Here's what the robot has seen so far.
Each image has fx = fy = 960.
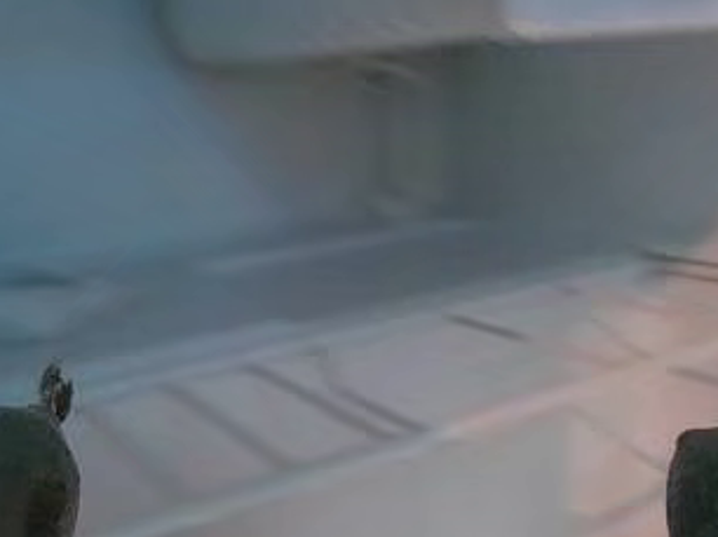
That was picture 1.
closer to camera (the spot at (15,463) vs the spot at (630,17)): the spot at (15,463)
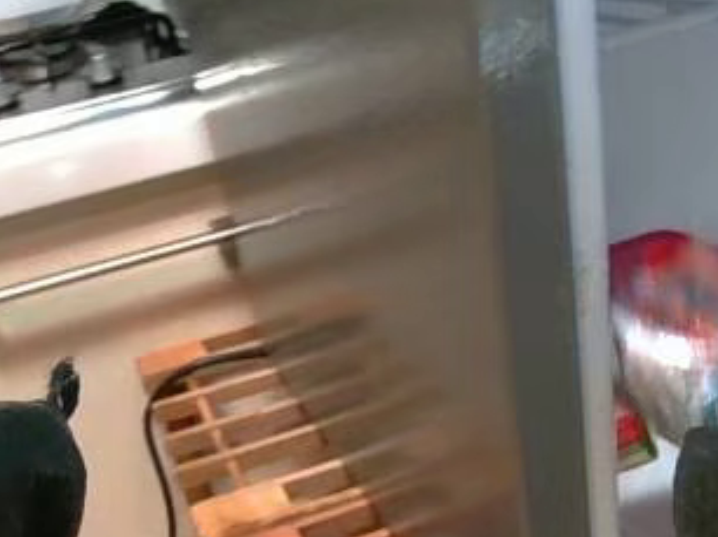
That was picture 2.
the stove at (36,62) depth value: 807 millimeters
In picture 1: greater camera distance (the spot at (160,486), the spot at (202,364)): the spot at (202,364)
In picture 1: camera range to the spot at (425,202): 551 millimeters
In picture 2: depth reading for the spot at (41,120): 662 millimeters
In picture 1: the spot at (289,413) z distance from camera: 305 millimeters
